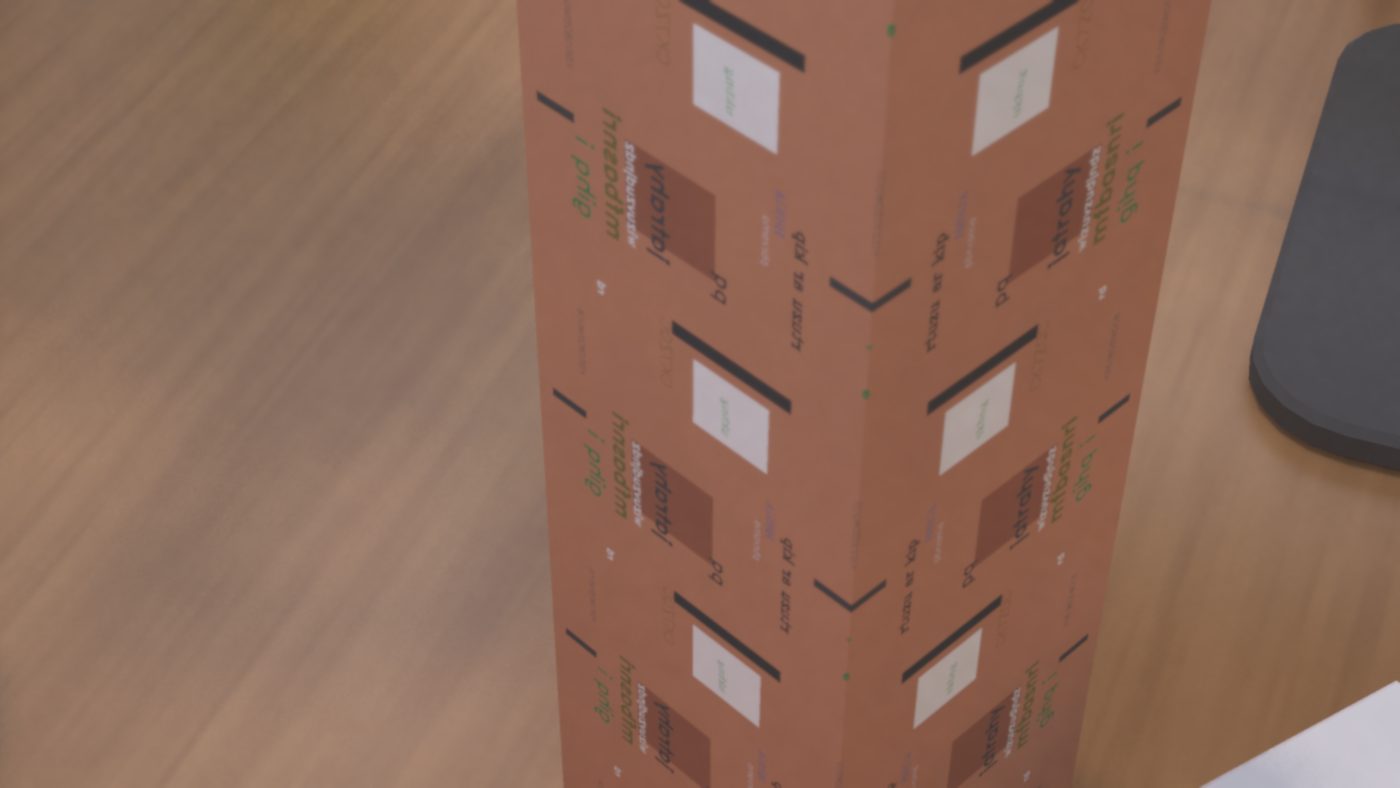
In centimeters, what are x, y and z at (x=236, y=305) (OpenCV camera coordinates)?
(-11.0, -2.1, 55.4)

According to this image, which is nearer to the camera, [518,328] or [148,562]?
[148,562]

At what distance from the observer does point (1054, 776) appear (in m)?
0.435

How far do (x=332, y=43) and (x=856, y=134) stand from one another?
37.5cm

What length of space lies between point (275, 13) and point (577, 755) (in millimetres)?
288

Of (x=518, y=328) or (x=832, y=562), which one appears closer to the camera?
(x=832, y=562)

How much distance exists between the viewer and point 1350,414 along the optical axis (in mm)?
513

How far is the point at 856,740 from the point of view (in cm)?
36.3

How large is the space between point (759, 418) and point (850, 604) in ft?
0.101

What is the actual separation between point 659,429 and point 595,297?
23 mm

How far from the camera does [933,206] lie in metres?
0.298

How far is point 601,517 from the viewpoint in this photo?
15.04 inches

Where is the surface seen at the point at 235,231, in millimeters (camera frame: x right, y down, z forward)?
(-115, -40, 575)

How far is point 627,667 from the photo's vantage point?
402 mm

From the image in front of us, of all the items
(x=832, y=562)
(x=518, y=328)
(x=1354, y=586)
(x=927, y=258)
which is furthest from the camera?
(x=518, y=328)

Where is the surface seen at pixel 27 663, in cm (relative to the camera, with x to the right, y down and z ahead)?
(-13.6, 5.5, 47.2)

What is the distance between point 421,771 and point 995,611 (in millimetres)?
132

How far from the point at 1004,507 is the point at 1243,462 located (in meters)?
0.173

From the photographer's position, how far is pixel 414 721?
461mm

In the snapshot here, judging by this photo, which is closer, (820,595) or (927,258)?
(927,258)

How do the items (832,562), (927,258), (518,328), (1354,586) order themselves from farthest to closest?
(518,328) > (1354,586) > (832,562) > (927,258)

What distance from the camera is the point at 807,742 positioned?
1.207ft

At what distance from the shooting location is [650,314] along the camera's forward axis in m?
0.340
